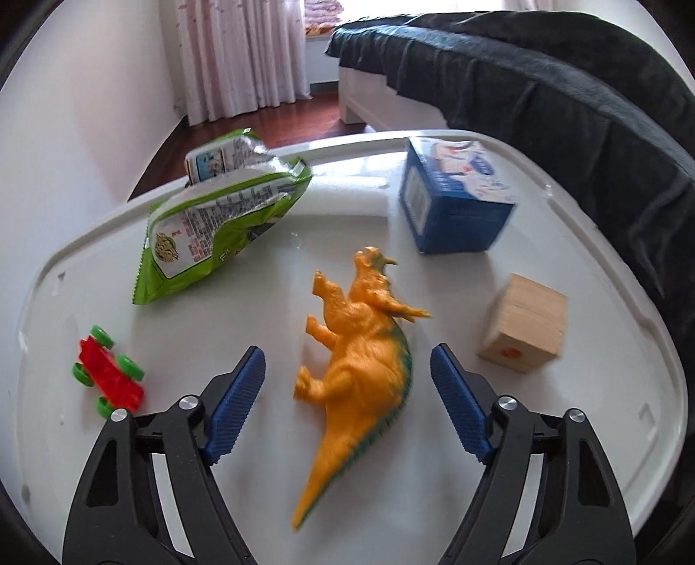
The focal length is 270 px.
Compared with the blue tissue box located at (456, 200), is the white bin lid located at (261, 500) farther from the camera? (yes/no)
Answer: No
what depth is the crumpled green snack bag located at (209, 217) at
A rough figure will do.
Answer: 13 cm
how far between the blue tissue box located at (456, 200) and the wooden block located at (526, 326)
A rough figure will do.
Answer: 7 cm
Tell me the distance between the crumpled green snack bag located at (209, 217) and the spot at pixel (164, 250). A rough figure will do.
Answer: 4 cm
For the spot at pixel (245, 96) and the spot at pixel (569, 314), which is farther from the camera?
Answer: The spot at pixel (245, 96)
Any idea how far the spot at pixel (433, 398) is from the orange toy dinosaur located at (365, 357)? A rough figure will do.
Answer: 5 cm
